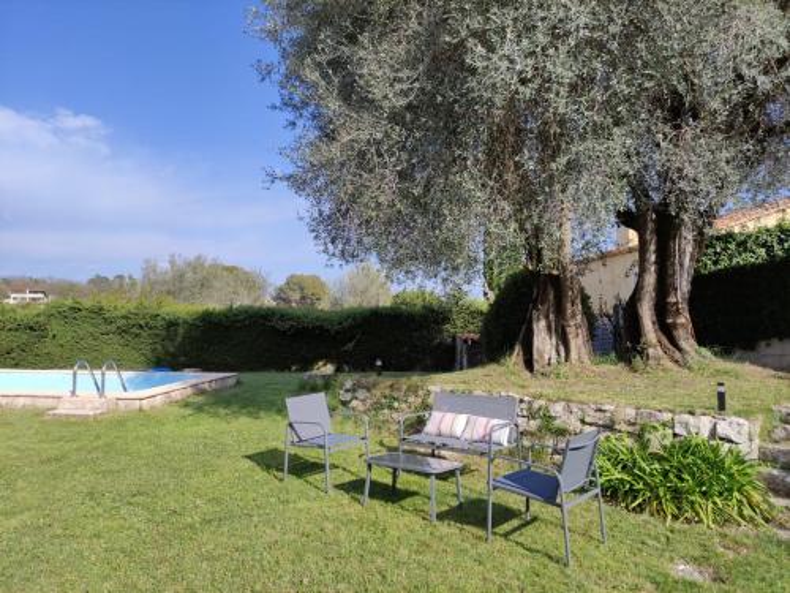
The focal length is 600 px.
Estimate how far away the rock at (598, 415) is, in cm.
697.7
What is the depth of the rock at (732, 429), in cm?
611.7
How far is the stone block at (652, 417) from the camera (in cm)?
658.6
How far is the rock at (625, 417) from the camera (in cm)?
675.8
